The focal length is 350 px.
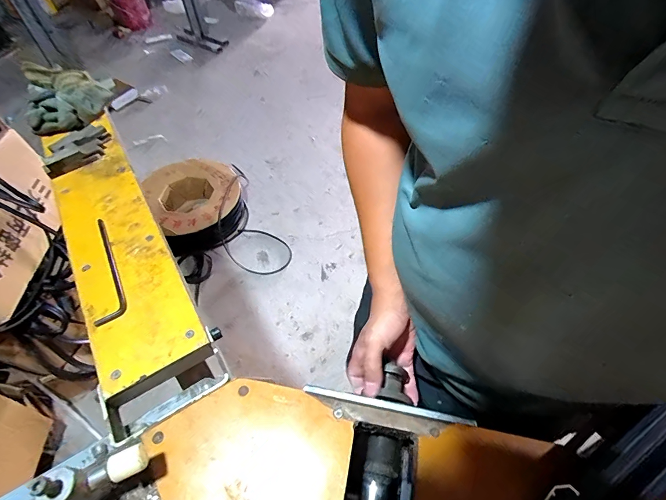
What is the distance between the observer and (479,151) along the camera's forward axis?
0.194 m

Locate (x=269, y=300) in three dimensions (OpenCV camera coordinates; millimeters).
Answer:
(-262, 210, 1467)

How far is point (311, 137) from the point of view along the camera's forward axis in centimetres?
209.7

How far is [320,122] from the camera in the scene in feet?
7.088

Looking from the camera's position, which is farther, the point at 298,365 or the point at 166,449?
the point at 298,365

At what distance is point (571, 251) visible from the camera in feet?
0.602

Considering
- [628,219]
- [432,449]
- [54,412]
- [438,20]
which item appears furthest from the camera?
[54,412]

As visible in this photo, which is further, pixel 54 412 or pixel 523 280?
pixel 54 412

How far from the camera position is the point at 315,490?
32.9 centimetres

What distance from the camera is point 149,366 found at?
0.397 meters

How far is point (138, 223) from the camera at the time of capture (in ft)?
1.740

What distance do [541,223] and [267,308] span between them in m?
1.343

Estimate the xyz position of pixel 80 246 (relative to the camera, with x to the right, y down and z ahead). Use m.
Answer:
(-0.354, -0.005, 0.497)

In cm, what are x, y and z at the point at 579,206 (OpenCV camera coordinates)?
(11.6, -2.0, 16.6)

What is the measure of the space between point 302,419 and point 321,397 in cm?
2.8

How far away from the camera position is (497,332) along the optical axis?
0.256 metres

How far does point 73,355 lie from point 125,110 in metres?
1.726

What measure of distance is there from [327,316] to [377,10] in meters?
1.261

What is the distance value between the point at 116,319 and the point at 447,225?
0.401 metres

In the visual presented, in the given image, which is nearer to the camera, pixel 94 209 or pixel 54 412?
pixel 94 209

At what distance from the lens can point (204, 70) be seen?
251.0 cm

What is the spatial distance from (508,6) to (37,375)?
1.479 m

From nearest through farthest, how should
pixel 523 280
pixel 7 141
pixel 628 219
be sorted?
1. pixel 628 219
2. pixel 523 280
3. pixel 7 141
